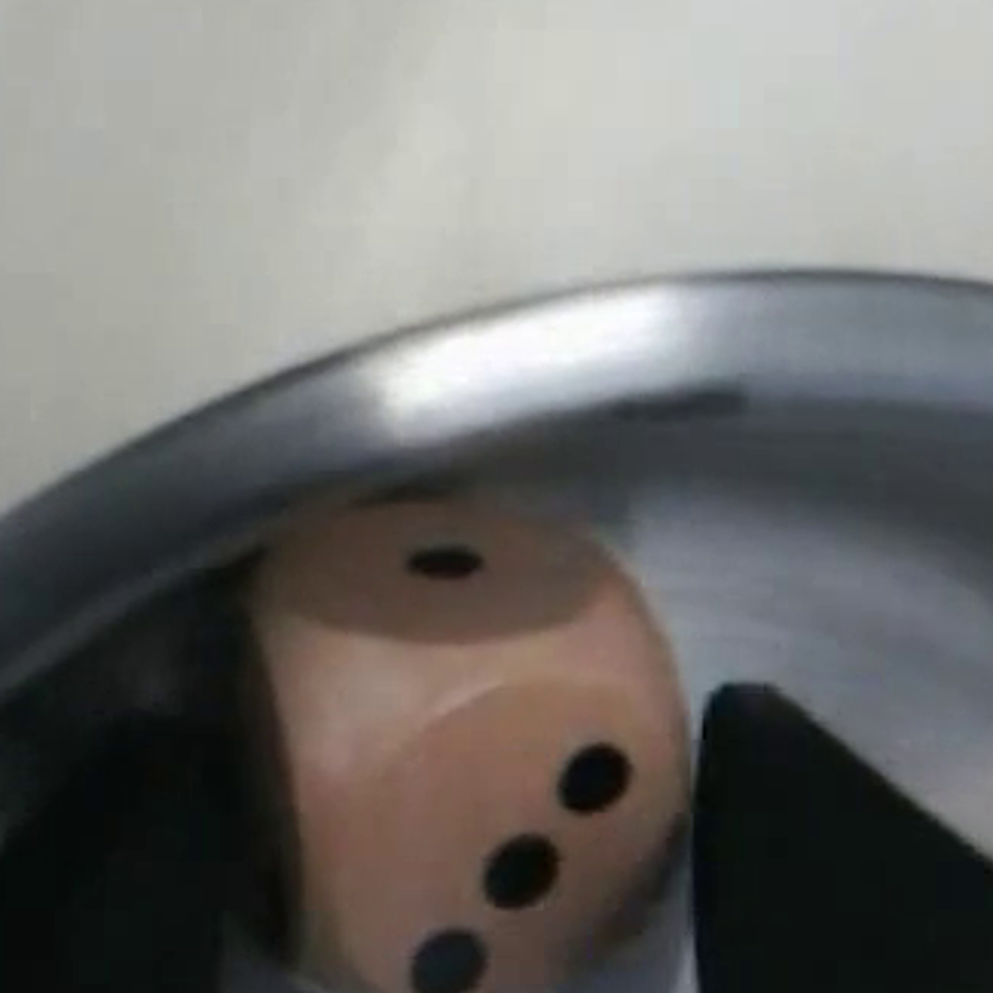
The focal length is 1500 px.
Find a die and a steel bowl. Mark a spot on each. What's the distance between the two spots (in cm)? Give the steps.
Die: pixel (459, 750), depth: about 9.9 cm
Steel bowl: pixel (643, 349), depth: about 10.0 cm
Difference in the image plane: about 2.9 cm
Depth difference = 10.0 - 9.9 = 0.1 cm
Straight-line distance = sqrt(difference in the image plane^2 + depth difference^2) = sqrt(2.9^2 + 0.1^2) = 2.9 cm
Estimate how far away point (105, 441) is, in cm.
12.9
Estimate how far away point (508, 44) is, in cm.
13.7
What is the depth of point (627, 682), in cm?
10.3
